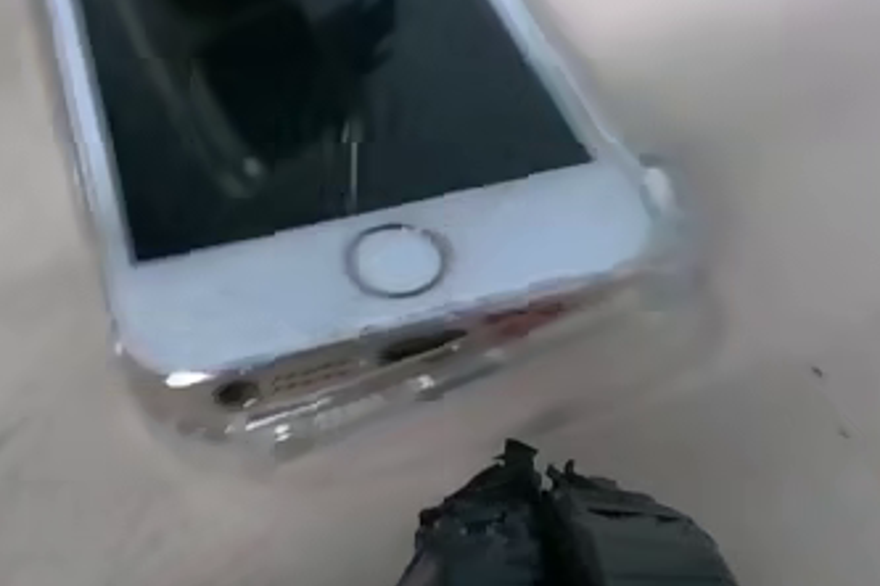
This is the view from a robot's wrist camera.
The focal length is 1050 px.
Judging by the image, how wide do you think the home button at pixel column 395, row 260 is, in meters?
0.011 meters
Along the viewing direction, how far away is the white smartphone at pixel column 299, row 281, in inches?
4.7 inches
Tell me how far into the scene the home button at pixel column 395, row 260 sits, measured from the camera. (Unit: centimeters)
12.2 centimeters
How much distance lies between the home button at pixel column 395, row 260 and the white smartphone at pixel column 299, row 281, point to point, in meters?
0.011 meters
